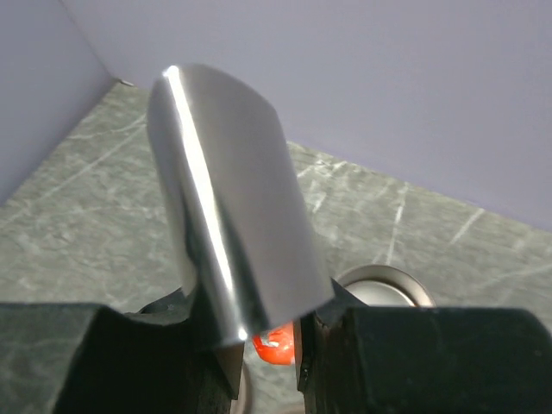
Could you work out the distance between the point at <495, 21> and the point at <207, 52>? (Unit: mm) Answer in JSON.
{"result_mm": 327}
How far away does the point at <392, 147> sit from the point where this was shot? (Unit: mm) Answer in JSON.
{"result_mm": 407}
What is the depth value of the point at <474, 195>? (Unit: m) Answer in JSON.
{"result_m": 0.401}
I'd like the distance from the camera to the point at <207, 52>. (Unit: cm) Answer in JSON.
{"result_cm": 44.1}
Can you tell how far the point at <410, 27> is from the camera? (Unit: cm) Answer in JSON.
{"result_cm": 28.0}
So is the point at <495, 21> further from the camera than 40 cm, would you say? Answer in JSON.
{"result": false}
